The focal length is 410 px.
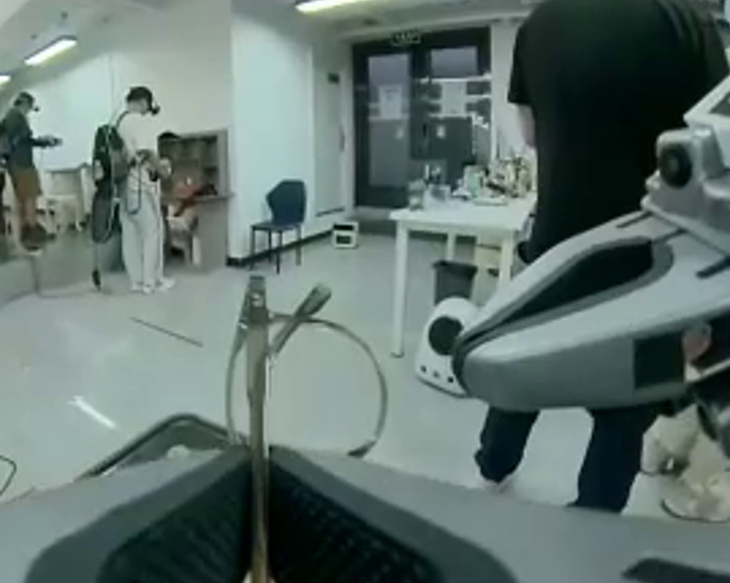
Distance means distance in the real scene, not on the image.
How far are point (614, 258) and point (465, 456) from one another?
157.6 centimetres

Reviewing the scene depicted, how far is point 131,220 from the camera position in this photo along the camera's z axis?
272.1 cm

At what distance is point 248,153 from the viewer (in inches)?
137.70

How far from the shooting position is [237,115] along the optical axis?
3287 millimetres

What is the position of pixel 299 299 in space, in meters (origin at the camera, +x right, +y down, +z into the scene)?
(-0.473, 0.064, 2.994)

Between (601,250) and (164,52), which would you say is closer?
(601,250)

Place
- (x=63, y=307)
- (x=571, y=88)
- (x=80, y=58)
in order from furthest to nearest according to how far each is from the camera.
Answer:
(x=80, y=58)
(x=63, y=307)
(x=571, y=88)

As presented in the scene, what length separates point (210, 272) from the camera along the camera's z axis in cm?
347.4

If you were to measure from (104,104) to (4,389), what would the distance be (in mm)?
3674

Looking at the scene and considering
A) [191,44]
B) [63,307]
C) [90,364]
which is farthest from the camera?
[191,44]

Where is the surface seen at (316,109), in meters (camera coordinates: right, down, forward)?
(-0.490, -2.080, 4.382)

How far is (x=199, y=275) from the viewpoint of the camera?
3.37 m

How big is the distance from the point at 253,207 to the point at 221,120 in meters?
0.88

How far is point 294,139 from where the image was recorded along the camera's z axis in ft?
13.43

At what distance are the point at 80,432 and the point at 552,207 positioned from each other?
70.36 inches

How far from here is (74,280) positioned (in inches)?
117.48

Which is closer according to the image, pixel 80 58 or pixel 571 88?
pixel 571 88

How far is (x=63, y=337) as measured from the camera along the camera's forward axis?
2051 millimetres

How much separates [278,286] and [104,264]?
5.433 feet

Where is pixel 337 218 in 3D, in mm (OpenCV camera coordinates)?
(-328, -932, 5173)

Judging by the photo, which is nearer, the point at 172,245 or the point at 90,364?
the point at 90,364

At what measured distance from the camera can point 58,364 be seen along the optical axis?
1.76 m

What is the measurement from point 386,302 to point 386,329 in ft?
1.44
